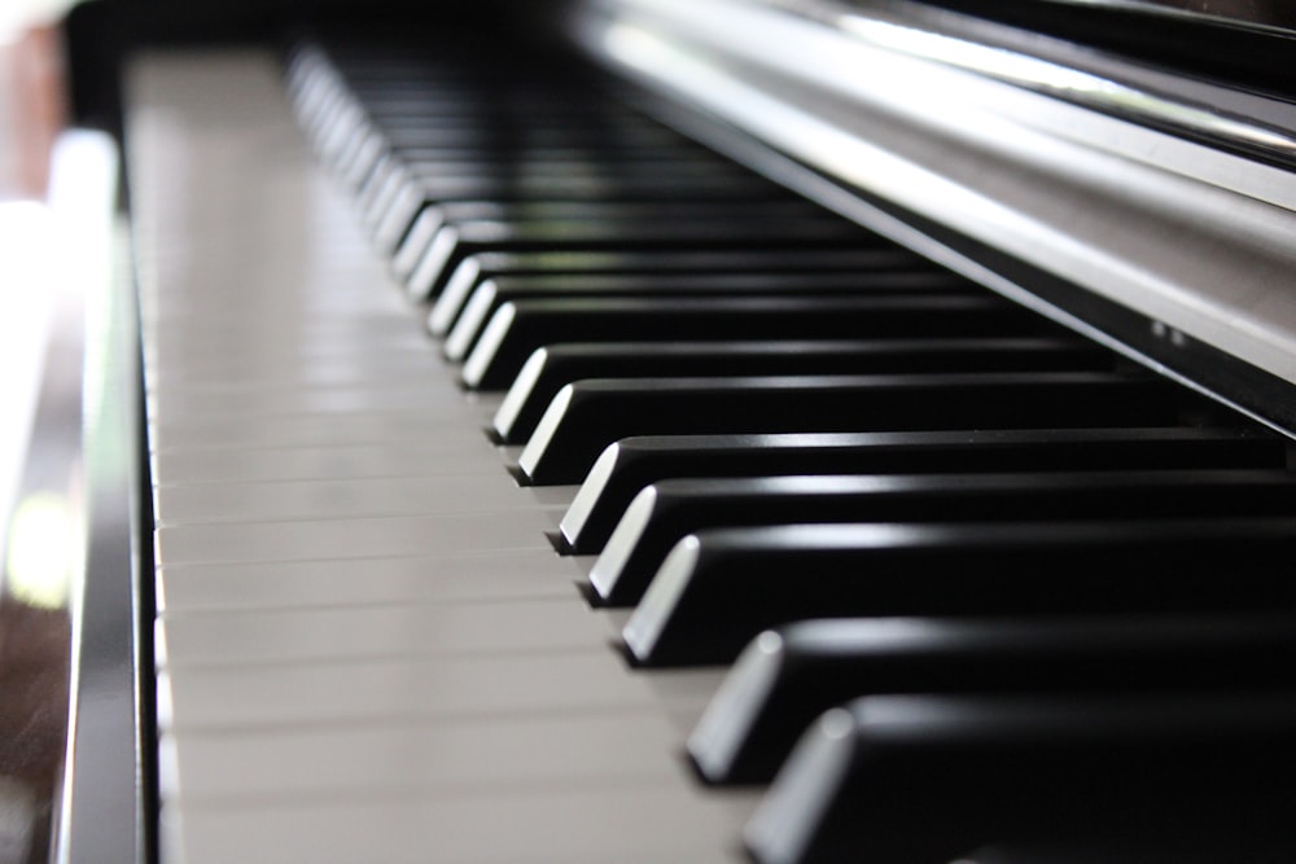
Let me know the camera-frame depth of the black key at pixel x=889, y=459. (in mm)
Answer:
329 mm
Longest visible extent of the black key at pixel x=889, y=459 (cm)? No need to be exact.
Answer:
9 cm
